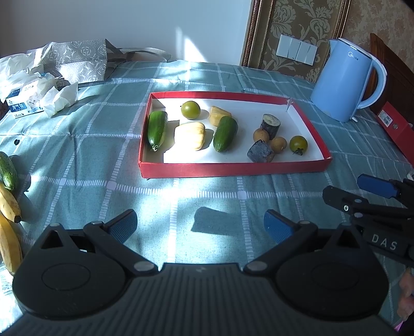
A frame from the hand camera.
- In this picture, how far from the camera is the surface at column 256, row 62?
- about 24.8 inches
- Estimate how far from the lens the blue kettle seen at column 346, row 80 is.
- about 14.9 inches
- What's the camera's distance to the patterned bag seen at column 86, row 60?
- about 15.7 inches
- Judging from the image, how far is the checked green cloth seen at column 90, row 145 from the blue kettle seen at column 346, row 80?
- about 24.6 inches
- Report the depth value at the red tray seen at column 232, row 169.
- about 10.4 inches
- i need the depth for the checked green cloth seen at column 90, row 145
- about 11.4 inches
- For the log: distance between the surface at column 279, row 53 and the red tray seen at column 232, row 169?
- about 23.6 inches
